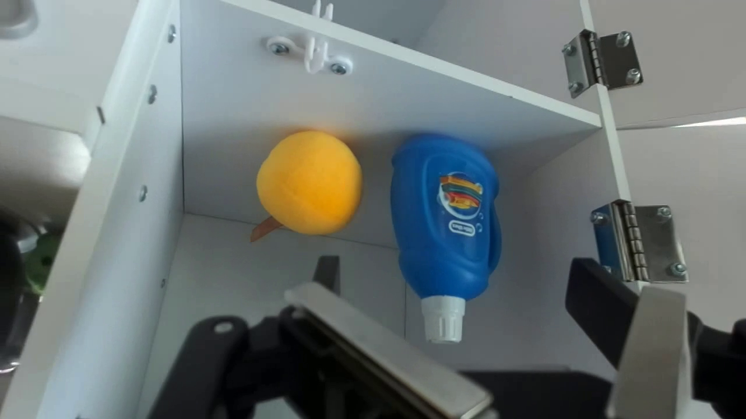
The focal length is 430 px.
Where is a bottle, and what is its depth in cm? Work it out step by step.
Location: (446, 215)
Edge pixels: (442, 135), (450, 343)
Span in pixels = √((450 - 442)² + (343 - 135)²) = 208 px
Real span ≈ 12.4 cm
Depth = focal length × real span / span in pixels = 430 × 12.4 / 208 = 25.6 cm
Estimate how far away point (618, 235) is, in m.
0.235
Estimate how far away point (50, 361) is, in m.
0.120
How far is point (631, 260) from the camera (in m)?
0.229
